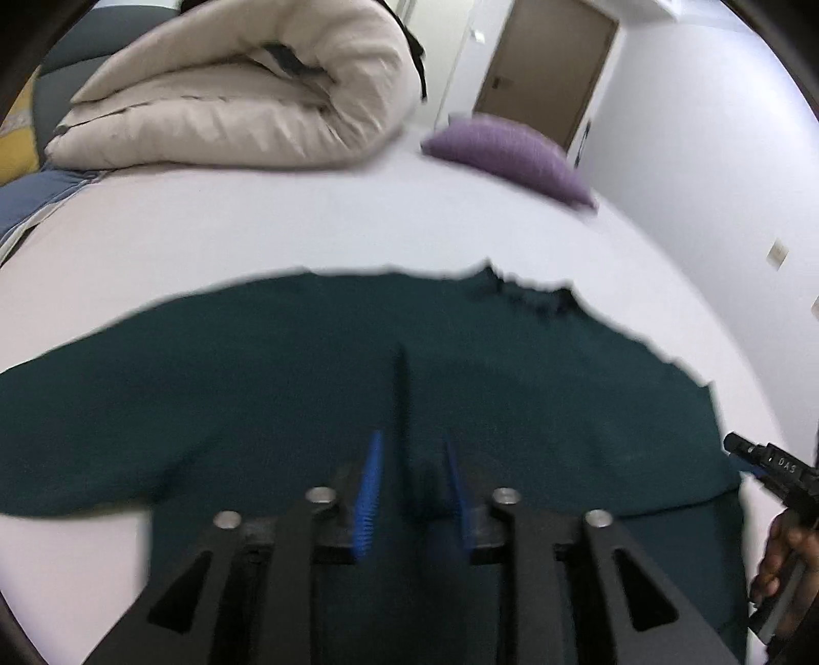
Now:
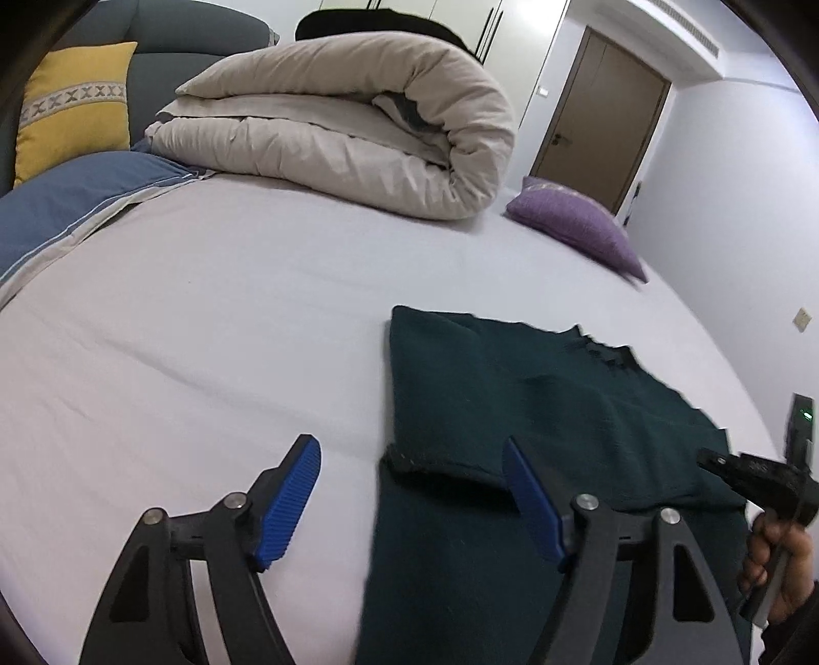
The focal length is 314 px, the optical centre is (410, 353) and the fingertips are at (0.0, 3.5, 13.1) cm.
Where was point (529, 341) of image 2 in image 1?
[410, 297]
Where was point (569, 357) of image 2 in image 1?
[476, 309]
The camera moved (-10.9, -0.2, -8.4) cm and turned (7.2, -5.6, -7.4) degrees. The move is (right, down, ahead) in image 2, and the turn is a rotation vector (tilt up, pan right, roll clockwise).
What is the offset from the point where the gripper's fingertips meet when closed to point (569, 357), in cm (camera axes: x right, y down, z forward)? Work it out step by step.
In image 1: (476, 309)
Lens distortion: too large to triangulate
Depth ≈ 32.6 cm
Right of the camera ≈ 18.2 cm
Down from the camera ≈ 0.4 cm
From the fingertips = (right, down, depth) - fingertips = (18.2, 0.4, 32.6) - (0.0, 3.5, 13.1) = (18.2, -3.1, 19.5) cm
Would the fingertips close on that exact spot? no
